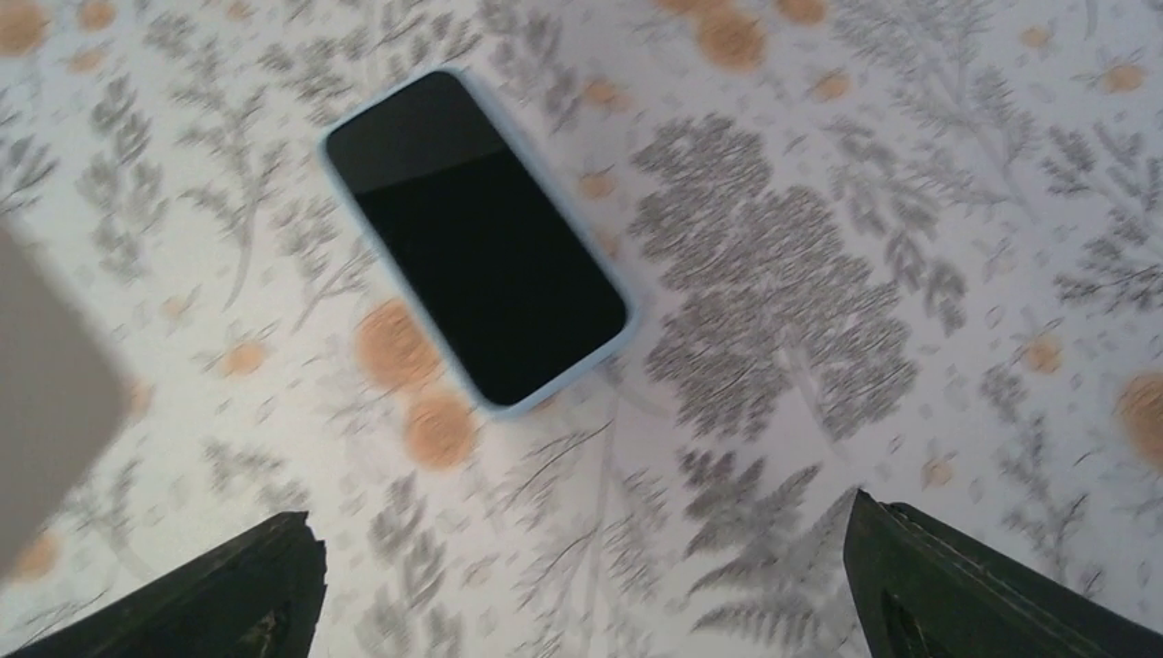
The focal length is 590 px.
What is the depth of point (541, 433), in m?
0.23
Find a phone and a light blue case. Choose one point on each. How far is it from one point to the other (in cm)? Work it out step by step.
Phone: at (514, 288), depth ≈ 23.6 cm
Light blue case: at (477, 92), depth ≈ 25.8 cm
Offset in the image plane ≈ 9.0 cm
Depth offset = 25.8 - 23.6 = 2.2 cm
Straight-line distance = √(offset in the image plane² + depth offset²) = √(9.0² + 2.2²) = 9.3 cm
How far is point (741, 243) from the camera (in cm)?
25.0
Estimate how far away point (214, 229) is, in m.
0.26
